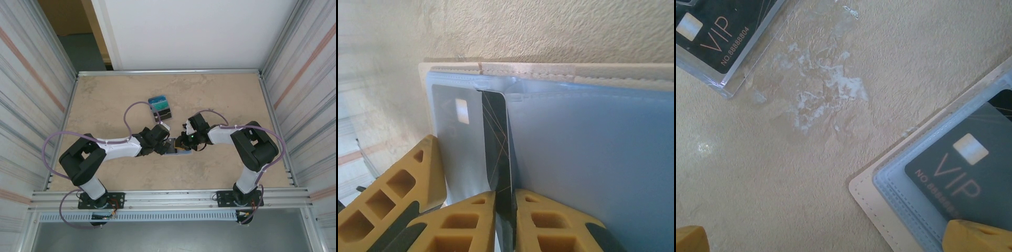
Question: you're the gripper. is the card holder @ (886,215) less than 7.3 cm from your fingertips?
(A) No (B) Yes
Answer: (B)

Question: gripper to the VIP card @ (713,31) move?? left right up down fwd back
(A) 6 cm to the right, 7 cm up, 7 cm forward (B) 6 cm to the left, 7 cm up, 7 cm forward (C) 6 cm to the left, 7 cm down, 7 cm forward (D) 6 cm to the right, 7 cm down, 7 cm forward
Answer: (B)

